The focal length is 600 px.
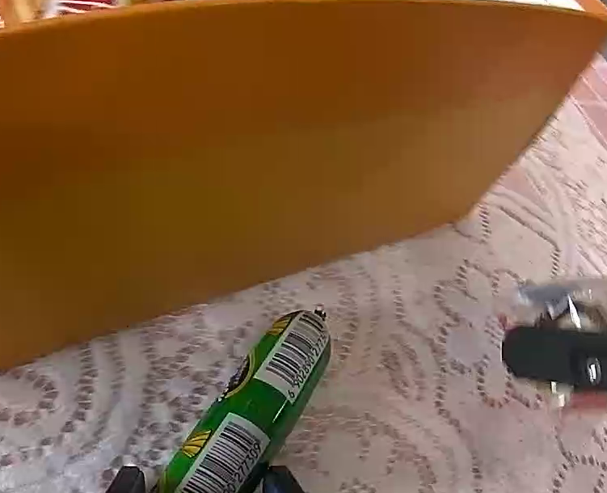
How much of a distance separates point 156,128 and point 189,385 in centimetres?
9.4

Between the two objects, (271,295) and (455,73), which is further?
(271,295)

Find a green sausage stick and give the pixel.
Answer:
(249, 430)

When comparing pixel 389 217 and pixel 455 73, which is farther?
pixel 389 217

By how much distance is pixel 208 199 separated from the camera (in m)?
0.145

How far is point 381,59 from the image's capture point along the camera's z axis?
13.3 centimetres

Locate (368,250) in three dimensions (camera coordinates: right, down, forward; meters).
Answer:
(0.026, 0.001, 0.235)

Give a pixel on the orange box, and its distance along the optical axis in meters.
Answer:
(87, 204), 0.120 meters

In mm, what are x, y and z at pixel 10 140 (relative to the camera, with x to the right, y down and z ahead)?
(-49, -20, 94)

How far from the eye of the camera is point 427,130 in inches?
6.84

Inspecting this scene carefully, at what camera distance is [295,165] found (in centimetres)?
15.3

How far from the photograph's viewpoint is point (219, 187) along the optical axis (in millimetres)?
143

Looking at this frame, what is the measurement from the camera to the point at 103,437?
161 millimetres

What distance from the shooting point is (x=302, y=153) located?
150 mm

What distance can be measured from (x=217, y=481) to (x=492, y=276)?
162 millimetres

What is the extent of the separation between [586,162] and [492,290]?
0.151 m

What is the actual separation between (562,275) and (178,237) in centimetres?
19.9

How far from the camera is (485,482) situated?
196 mm
